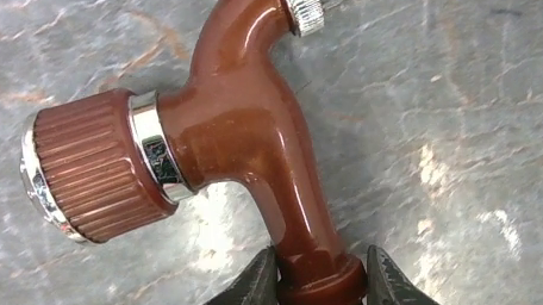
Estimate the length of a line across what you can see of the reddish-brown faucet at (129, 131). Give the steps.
Physical span ≈ 7.1 cm
Edge pixels: (28, 127), (310, 139)
Span in the image = √((310 - 28)² + (139 - 127)²) = 282 px
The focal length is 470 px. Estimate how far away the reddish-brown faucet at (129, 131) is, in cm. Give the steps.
Distance = focal length × physical span / span in the image = 470 × 7.1 / 282 = 11.8 cm
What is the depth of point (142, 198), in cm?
11.8
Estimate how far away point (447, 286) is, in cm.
15.7
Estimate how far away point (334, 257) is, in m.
0.132
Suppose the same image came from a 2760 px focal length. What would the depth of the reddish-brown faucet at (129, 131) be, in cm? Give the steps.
Distance = focal length × physical span / span in the image = 2760 × 7.1 / 282 = 69.5 cm
